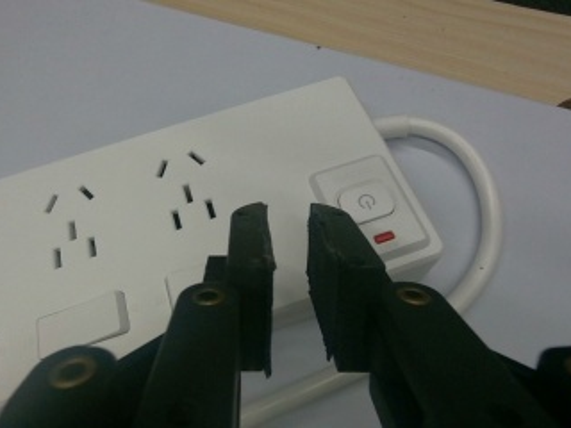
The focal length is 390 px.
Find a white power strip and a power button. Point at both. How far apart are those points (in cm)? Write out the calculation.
White power strip: pixel (40, 263), depth: about 13.7 cm
Power button: pixel (364, 200), depth: about 13.3 cm
Difference in the image plane: about 11.6 cm
Depth difference = 13.7 - 13.3 = 0.4 cm
Straight-line distance = sqrt(difference in the image plane^2 + depth difference^2) = sqrt(11.6^2 + 0.4^2) = 11.6 cm
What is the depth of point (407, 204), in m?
0.132
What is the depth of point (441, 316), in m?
0.066
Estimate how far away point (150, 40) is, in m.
0.222
